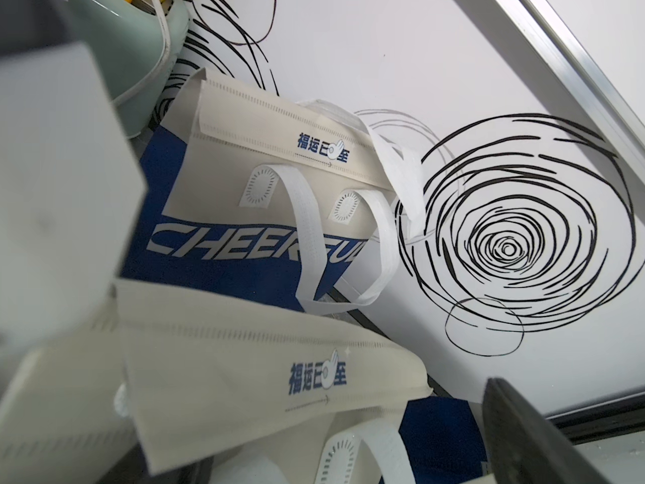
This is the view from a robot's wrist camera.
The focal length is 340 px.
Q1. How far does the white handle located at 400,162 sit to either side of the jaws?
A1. 0.033 m right

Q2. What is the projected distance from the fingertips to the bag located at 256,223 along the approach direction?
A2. 0.158 m

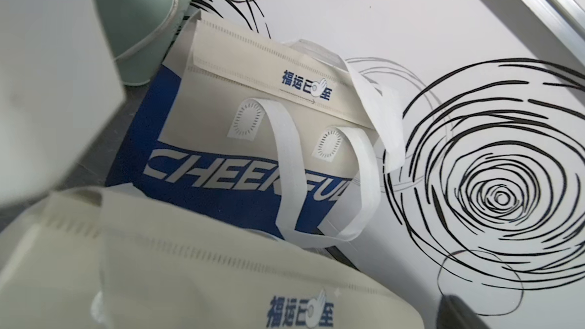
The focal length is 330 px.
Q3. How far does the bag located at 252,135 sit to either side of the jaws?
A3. 0.053 m left

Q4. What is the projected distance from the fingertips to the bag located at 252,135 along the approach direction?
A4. 0.168 m

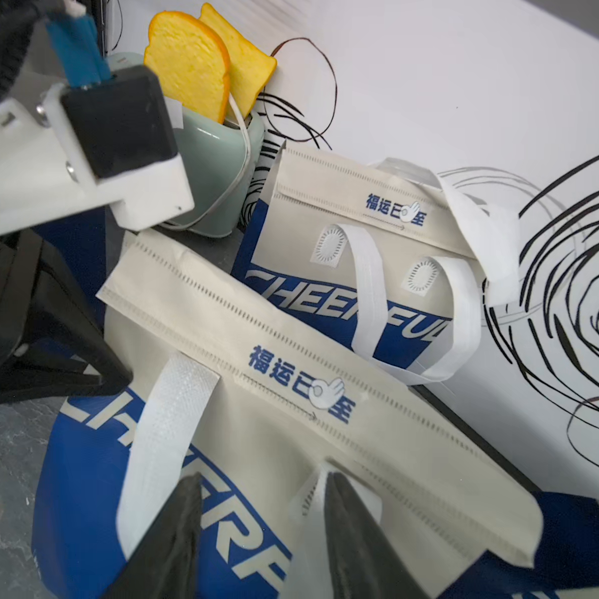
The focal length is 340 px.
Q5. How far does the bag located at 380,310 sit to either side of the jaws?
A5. 0.081 m right

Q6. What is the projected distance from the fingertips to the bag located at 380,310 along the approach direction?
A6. 0.146 m

